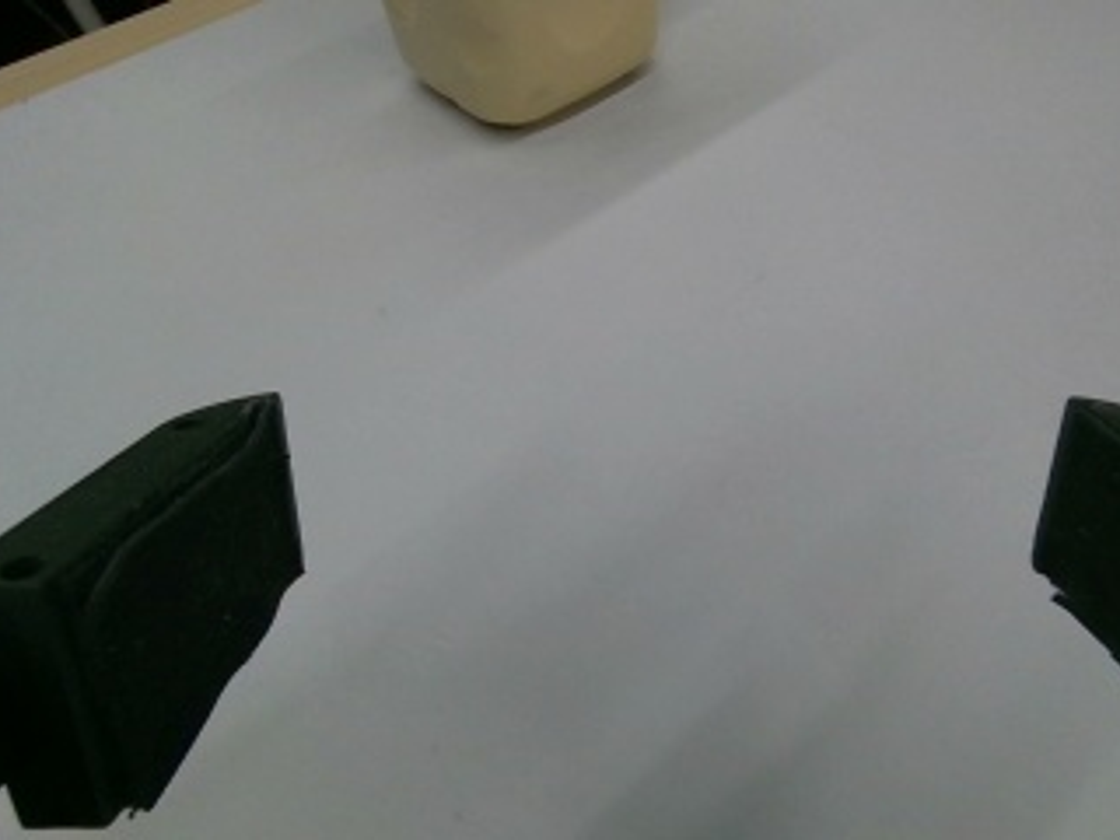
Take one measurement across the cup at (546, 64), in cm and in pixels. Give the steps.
Physical span ≈ 8.7 cm
Opposite edges: (411, 64), (645, 64)
Apparent span = 645 - 411 = 234 px
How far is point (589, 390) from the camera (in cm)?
20.0
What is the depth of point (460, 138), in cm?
27.6
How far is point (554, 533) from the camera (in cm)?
17.6
